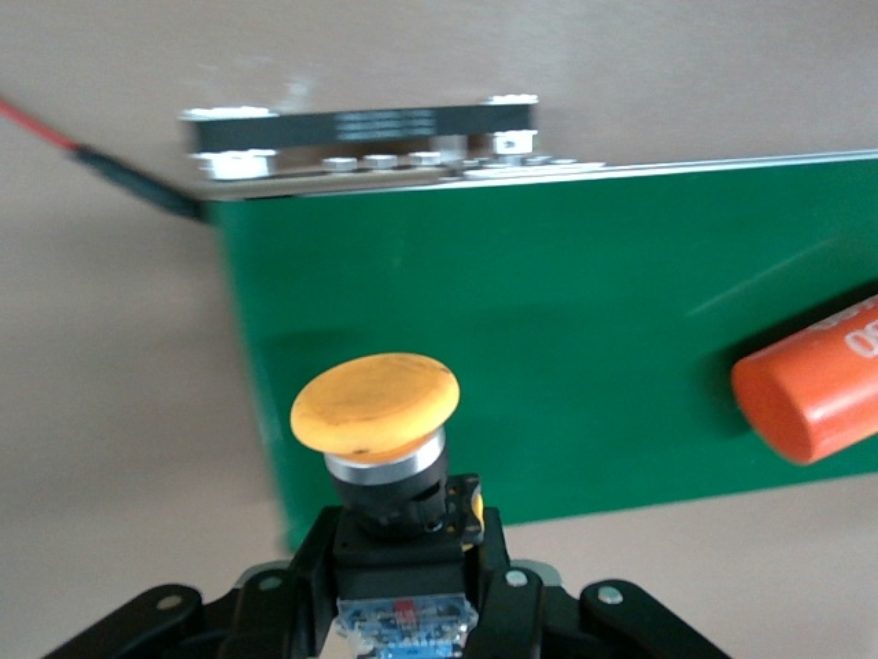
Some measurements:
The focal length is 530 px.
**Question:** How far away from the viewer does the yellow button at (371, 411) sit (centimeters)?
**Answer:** 12.1 cm

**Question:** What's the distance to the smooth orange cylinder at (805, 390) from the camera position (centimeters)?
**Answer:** 19.1 cm

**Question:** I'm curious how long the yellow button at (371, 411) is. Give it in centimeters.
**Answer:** 4.1 cm

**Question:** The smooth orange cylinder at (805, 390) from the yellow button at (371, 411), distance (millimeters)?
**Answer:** 163 mm

